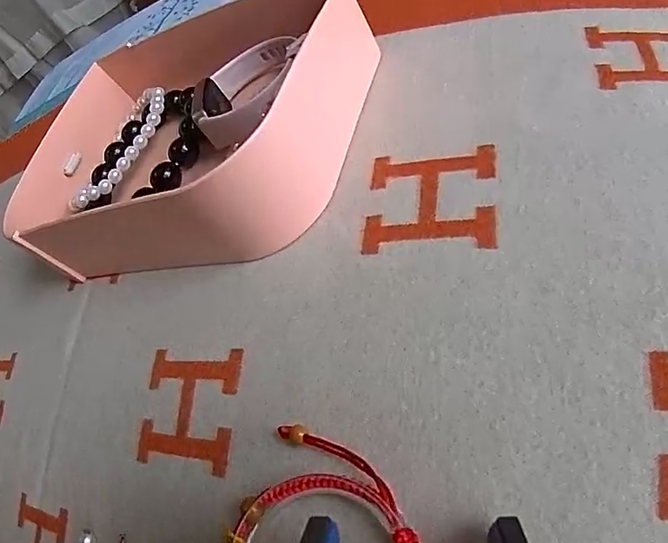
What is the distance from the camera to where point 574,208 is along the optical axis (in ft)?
0.504

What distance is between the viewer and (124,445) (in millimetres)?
190

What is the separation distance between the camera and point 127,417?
196mm

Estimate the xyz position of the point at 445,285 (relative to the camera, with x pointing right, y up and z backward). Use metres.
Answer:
(0.034, -0.004, -0.160)

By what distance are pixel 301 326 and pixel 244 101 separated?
144 mm

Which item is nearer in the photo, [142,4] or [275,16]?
[275,16]

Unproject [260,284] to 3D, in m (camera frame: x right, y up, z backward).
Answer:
(-0.027, -0.004, -0.195)

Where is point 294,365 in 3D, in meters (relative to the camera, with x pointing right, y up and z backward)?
(-0.013, -0.030, -0.170)

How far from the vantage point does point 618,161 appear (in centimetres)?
15.5

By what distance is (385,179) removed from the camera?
0.194 meters

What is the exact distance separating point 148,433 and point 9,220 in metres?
0.146

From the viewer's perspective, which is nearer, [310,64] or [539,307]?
[539,307]

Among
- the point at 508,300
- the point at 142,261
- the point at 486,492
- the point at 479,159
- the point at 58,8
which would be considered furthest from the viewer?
the point at 58,8

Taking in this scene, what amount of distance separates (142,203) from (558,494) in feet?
0.520

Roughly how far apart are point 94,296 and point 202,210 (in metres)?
0.107

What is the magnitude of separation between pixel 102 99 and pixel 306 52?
18.1 centimetres

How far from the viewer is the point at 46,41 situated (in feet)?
3.874

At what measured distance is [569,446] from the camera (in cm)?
11.9

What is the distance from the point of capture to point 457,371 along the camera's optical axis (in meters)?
0.144

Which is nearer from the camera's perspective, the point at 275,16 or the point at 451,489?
the point at 451,489

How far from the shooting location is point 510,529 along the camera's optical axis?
9.6 cm

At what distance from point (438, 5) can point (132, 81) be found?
0.184 metres

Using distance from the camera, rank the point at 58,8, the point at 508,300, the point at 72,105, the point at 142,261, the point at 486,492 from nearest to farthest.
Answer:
the point at 486,492 < the point at 508,300 < the point at 142,261 < the point at 72,105 < the point at 58,8
